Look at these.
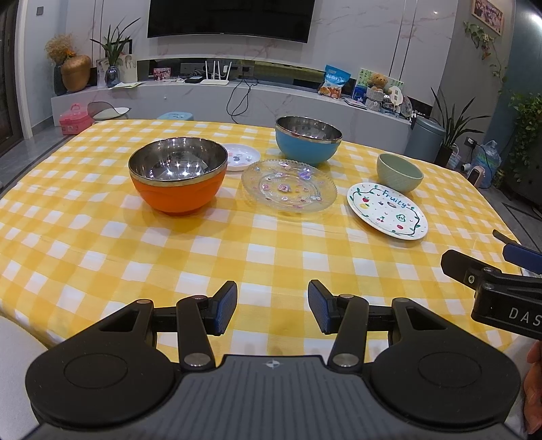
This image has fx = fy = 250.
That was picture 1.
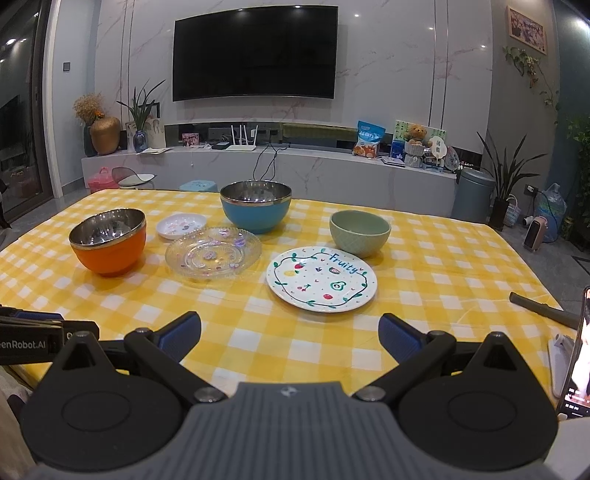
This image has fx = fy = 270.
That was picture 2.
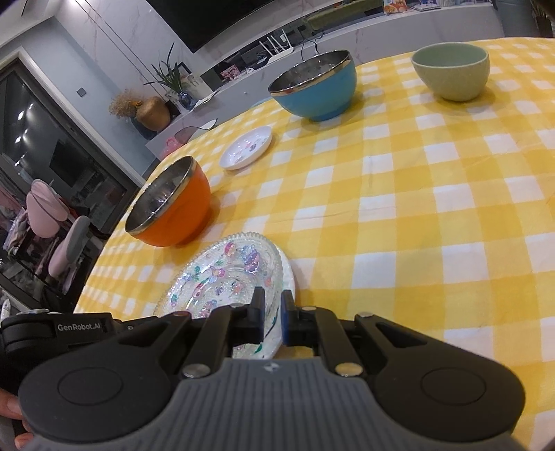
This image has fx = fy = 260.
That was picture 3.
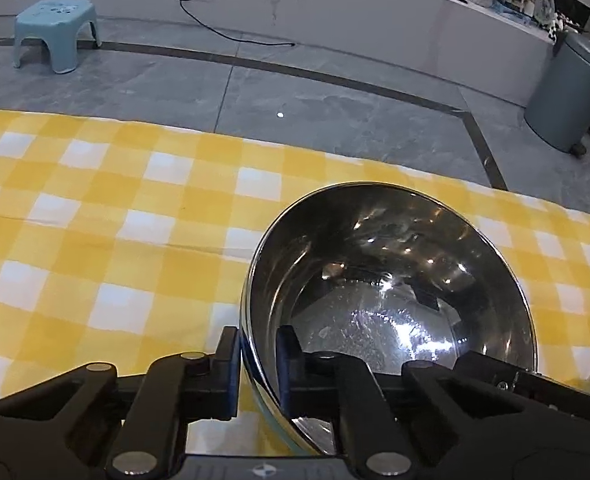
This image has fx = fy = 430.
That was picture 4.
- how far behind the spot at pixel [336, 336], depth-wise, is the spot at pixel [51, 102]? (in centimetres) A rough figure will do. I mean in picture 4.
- My estimate is 73 cm.
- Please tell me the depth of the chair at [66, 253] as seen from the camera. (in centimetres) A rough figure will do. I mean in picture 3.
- Around 117 cm.
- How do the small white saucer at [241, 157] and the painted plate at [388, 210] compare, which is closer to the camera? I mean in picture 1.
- The painted plate is closest.
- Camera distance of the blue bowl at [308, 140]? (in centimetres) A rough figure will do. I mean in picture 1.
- I'd say 40 cm.
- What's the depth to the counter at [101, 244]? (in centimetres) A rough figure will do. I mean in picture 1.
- Approximately 25 cm.
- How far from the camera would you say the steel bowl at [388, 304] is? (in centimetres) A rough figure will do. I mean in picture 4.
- Its depth is about 19 cm.
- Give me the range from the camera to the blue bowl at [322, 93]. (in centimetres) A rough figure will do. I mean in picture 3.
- Somewhere near 28 cm.
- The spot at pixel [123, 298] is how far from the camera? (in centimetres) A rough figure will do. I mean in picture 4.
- It's 21 cm away.
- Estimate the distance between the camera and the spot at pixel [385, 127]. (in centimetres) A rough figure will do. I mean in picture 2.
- It's about 171 cm away.
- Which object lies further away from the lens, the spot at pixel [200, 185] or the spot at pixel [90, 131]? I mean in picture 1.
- The spot at pixel [90, 131] is more distant.
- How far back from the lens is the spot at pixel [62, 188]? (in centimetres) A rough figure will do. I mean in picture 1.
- The spot at pixel [62, 188] sits about 32 cm away.
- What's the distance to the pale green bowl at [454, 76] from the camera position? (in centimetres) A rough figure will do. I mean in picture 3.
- I'd say 17 cm.
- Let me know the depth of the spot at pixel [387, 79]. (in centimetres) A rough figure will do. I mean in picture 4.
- Estimated at 132 cm.
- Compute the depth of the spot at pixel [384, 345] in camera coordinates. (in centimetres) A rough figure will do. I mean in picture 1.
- About 21 cm from the camera.
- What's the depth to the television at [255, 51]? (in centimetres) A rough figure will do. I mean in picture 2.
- Around 150 cm.
